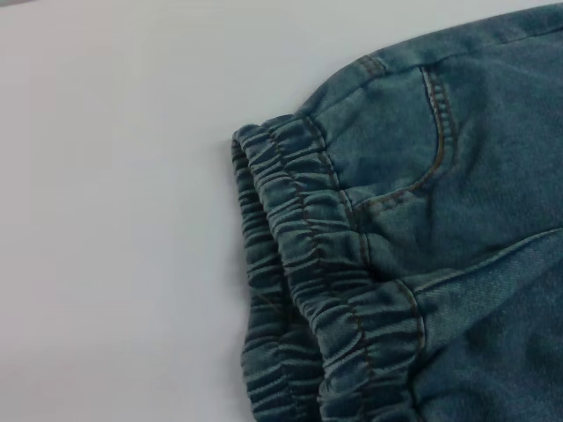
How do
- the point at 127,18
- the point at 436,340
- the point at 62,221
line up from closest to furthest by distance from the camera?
the point at 436,340
the point at 62,221
the point at 127,18

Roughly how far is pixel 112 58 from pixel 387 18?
17.7 cm

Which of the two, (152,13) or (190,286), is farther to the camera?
(152,13)

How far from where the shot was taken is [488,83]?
1.032 feet

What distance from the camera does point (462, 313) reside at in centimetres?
24.2

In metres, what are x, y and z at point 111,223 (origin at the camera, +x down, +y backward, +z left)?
(0.005, -0.288, 0.088)

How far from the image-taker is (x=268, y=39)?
0.344m

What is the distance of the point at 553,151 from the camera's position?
29.4 centimetres

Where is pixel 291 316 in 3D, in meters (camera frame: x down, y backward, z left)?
(0.048, -0.253, -0.007)

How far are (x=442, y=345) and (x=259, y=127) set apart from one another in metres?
0.147

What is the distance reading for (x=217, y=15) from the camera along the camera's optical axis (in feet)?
1.166

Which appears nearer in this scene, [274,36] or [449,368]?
[449,368]

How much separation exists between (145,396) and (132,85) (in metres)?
0.186

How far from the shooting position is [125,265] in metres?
0.276

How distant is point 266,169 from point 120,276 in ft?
0.305

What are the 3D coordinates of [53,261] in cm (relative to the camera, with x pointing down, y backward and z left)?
(2.5, -28.0, 11.5)

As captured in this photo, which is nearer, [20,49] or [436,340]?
[436,340]

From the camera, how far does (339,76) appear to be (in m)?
0.313

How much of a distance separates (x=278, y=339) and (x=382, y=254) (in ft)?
0.212

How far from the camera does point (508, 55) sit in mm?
324

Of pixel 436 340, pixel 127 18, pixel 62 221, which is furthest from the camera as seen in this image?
pixel 127 18

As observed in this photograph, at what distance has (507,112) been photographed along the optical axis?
0.306 metres

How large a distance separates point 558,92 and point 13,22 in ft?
1.137
